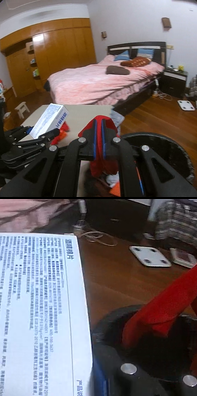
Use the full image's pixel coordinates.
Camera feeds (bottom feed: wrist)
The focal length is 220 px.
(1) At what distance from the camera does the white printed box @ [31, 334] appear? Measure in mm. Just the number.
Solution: 89
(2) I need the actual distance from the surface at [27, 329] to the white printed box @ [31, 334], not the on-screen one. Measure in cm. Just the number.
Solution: 0.3
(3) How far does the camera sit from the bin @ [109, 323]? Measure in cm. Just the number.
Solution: 34.8
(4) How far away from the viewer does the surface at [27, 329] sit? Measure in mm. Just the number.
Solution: 89
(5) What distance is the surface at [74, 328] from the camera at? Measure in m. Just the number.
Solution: 0.097
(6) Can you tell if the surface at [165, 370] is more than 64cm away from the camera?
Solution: no
